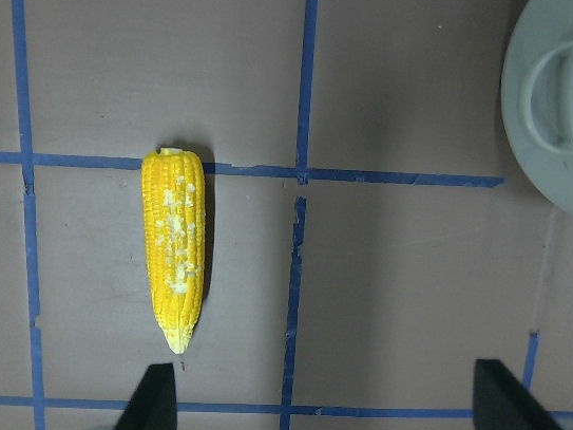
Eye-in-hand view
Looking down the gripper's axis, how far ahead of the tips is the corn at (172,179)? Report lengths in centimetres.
23 cm
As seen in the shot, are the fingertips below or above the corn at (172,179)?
below
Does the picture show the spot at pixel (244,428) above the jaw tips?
no
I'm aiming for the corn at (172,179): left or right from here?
left
